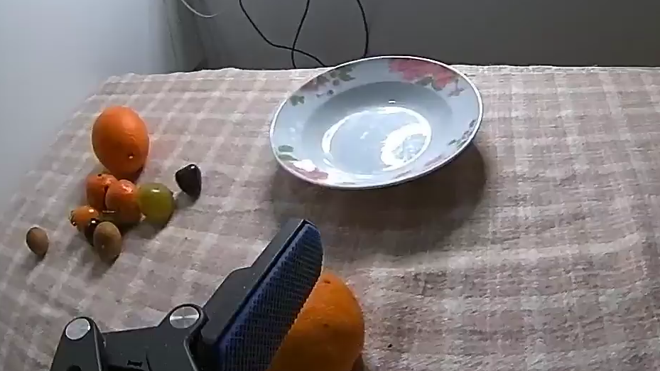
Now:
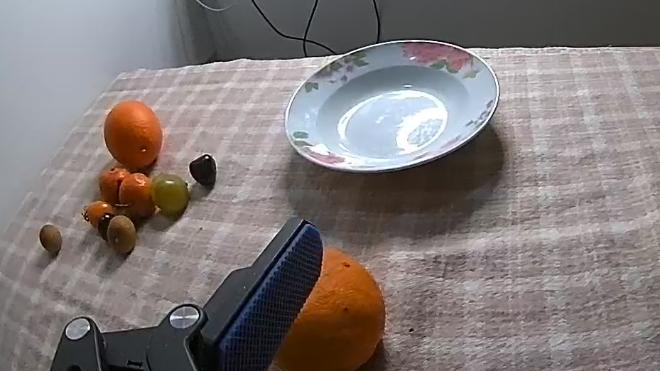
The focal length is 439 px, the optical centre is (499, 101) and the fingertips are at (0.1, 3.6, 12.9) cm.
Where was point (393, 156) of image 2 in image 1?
[377, 172]
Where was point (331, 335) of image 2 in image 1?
[312, 349]
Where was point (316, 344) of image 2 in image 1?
[299, 356]
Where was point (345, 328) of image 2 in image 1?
[326, 342]
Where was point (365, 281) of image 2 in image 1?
[345, 298]
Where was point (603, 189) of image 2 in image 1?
[583, 210]
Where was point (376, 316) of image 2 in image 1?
[355, 332]
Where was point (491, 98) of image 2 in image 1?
[474, 117]
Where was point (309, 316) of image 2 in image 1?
[297, 326]
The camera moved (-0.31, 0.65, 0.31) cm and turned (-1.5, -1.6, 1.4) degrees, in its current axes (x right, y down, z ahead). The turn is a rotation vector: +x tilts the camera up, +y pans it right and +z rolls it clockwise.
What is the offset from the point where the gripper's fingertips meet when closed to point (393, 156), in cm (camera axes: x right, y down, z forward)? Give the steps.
Same point in image 1: (377, 172)
Lens distortion: small
Without the rotation = (377, 172) rotated by (1.5, 1.6, -1.4) degrees = (392, 163)
Disparity in y = 163 - 156 = 7 px, too small to triangulate
Depth ≈ 32.7 cm
Right of the camera ≈ -8.1 cm
Down from the camera ≈ 4.2 cm
Offset = (right, down, depth) - fingertips = (-8.1, 4.2, 32.7) - (0.1, 3.6, 12.9) = (-8.2, 0.6, 19.8) cm
Is that point where the fingertips would close? no
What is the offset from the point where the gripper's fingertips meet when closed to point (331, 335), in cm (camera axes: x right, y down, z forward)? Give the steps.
Same point in image 1: (312, 349)
Lens distortion: too large to triangulate
Depth ≈ 17.2 cm
Right of the camera ≈ -7.8 cm
Down from the camera ≈ 10.9 cm
Offset = (right, down, depth) - fingertips = (-7.8, 10.9, 17.2) - (0.1, 3.6, 12.9) = (-7.9, 7.3, 4.3) cm
Is that point where the fingertips would close? no
